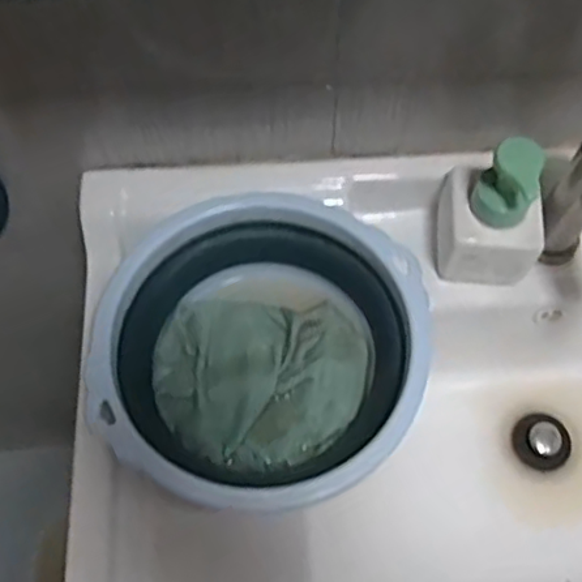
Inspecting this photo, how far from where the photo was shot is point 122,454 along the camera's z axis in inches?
19.79

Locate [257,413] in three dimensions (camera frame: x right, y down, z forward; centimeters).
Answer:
(-2.5, 9.3, 57.6)

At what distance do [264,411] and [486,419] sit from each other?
26.6 centimetres

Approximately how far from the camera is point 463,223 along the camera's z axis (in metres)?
0.58

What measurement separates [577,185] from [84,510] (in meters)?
0.44

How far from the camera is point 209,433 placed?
1.854 ft

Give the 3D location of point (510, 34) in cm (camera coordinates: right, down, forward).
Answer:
(18.9, -22.0, 61.4)

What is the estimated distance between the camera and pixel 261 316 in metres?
0.62

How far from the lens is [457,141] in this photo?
2.042ft

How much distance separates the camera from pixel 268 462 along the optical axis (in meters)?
0.56

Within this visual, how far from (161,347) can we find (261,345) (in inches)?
3.14

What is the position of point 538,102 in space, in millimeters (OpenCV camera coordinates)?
(219, -167, 634)

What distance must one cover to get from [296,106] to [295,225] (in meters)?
0.09

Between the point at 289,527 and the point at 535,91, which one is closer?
the point at 289,527

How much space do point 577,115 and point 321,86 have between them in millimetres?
244

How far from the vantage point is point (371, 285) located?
0.58 metres

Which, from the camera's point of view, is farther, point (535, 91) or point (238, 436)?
point (535, 91)

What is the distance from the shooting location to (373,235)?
0.56 metres

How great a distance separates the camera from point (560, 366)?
28.06 inches

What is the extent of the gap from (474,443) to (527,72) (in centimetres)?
35.9
